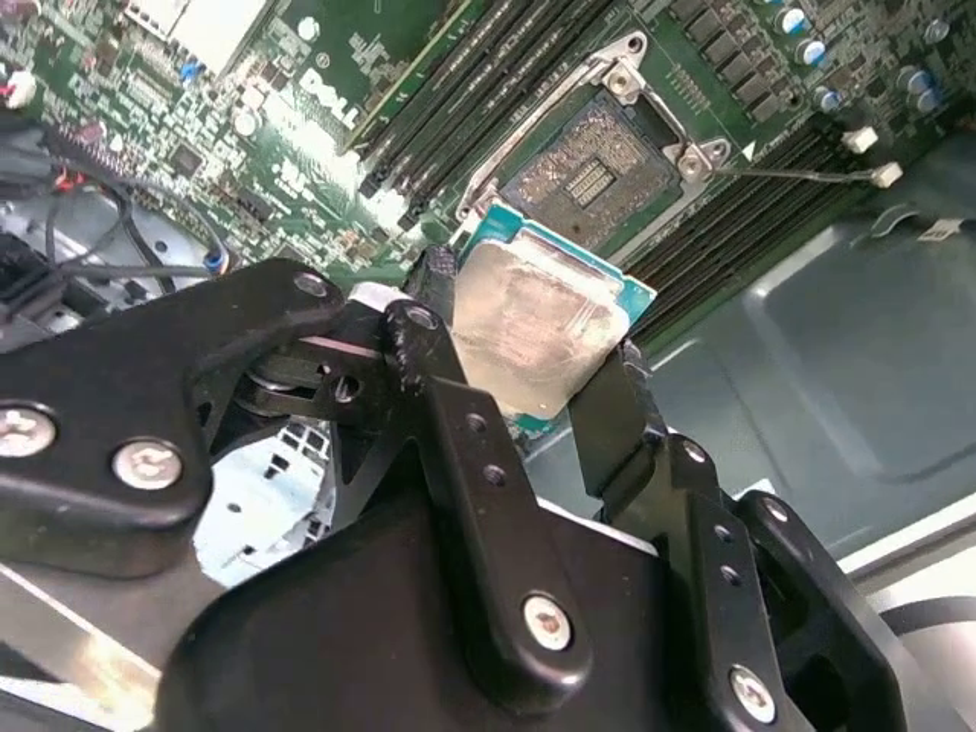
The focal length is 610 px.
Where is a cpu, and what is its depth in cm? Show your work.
Position in the image: (534, 328)
Opposite edges: (457, 281), (598, 365)
Apparent span = sqrt((598 - 457)**2 + (365 - 281)**2) = 164 px
Actual span ~ 4.1 cm
Distance from the camera = focal length * actual span / apparent span = 610 * 4.1 / 164 = 15.2 cm
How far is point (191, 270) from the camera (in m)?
0.272
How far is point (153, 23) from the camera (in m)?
0.222
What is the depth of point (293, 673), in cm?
5.3
